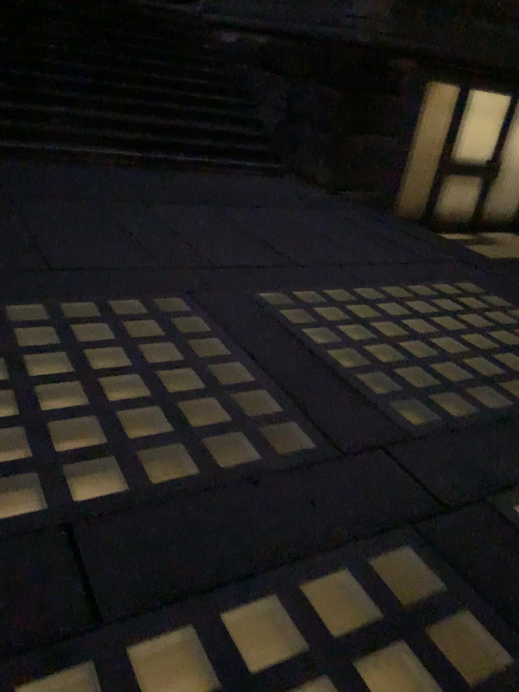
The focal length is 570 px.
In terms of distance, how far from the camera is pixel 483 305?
14.8 feet

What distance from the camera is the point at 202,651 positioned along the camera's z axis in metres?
1.48

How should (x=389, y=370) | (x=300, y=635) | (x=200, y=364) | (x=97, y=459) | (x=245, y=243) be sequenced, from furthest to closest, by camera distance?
1. (x=245, y=243)
2. (x=389, y=370)
3. (x=200, y=364)
4. (x=97, y=459)
5. (x=300, y=635)

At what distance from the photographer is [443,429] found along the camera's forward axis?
2.71m

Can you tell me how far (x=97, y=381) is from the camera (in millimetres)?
2582

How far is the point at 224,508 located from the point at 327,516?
37 centimetres

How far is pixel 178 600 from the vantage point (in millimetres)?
1632

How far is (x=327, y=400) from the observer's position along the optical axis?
277 centimetres

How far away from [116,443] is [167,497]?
36 cm

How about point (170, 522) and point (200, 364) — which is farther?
point (200, 364)

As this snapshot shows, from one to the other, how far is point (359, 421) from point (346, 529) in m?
0.72

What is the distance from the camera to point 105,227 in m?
4.55

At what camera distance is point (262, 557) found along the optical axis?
1828mm

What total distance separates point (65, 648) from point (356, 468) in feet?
4.19

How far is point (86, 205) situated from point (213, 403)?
3.03m

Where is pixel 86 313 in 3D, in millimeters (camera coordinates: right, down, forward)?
(-960, -139, 3189)

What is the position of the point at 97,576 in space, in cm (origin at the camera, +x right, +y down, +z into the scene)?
(-47, 69, 165)

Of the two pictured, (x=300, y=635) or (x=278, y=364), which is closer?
(x=300, y=635)

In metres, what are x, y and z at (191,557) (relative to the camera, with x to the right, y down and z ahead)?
(-0.21, 0.68, 1.77)

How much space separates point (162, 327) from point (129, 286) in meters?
0.58

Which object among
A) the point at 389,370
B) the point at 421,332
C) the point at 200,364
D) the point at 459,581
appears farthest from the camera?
the point at 421,332

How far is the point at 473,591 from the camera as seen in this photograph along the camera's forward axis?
1.83 m
